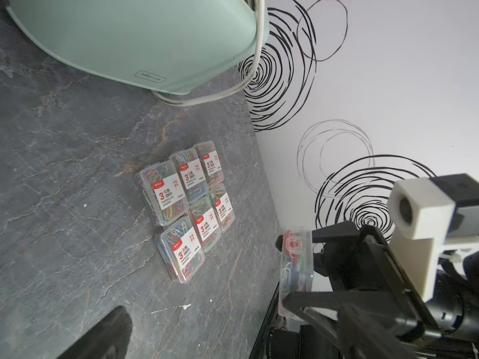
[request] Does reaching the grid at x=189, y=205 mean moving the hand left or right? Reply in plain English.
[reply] The answer is left.
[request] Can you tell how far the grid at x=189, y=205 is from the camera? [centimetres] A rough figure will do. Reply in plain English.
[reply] Approximately 32 centimetres.
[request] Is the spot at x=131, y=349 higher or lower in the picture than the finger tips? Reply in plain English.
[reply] The spot at x=131, y=349 is lower in the picture.
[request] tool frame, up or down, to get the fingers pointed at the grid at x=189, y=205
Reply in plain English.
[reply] You'd move down.
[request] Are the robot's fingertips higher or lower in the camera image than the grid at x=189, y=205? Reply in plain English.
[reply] In the camera image, the robot's fingertips appear lower than the grid at x=189, y=205.
